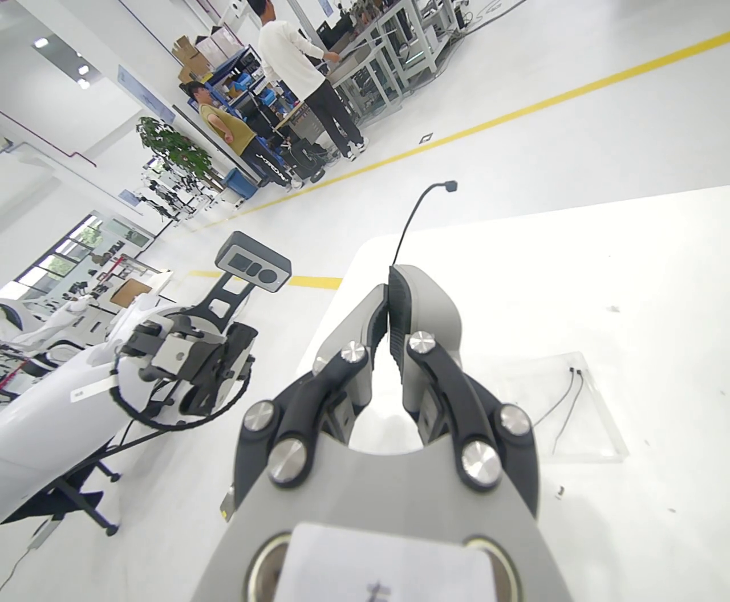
If you measured from the camera, would the spot at (275, 375) or the spot at (451, 27) be closer? Tell me briefly.
Answer: The spot at (275, 375), I think.
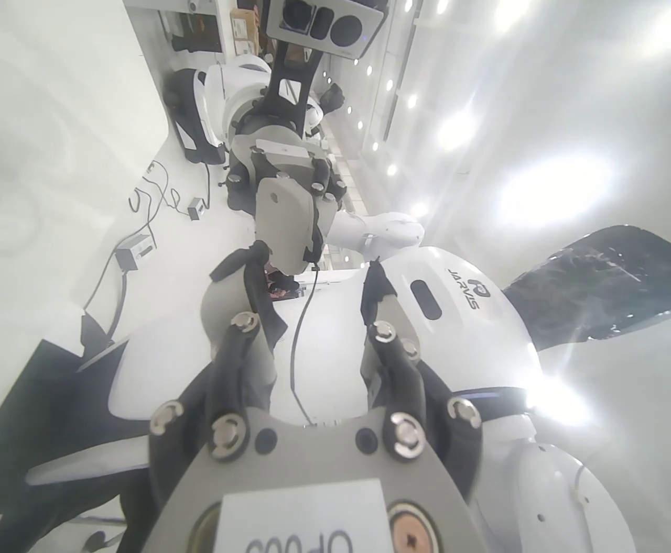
If you measured from the camera, would the spot at (133, 308) or the spot at (87, 13) be closer? Tell me briefly.
Answer: The spot at (87, 13), I think.
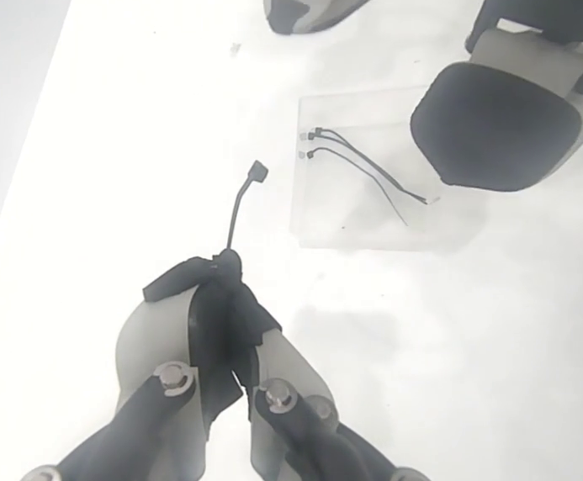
If you measured from the camera, would the spot at (288, 402) or the spot at (101, 42) be closer? Tell me briefly.
Answer: The spot at (288, 402), I think.
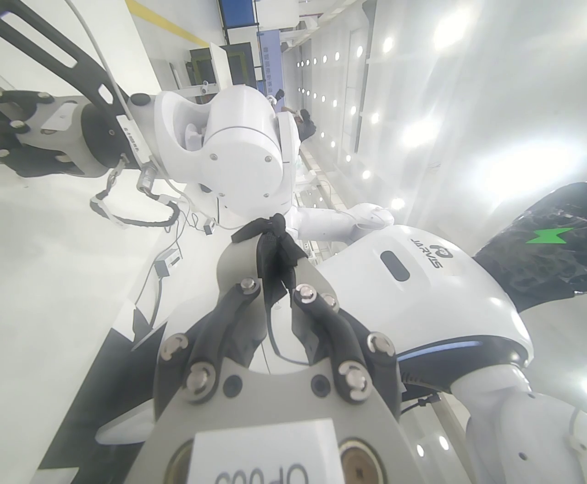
If you measured from the camera, would the spot at (473, 283) or the spot at (135, 66) be closer? Tell me briefly.
Answer: The spot at (473, 283), I think.
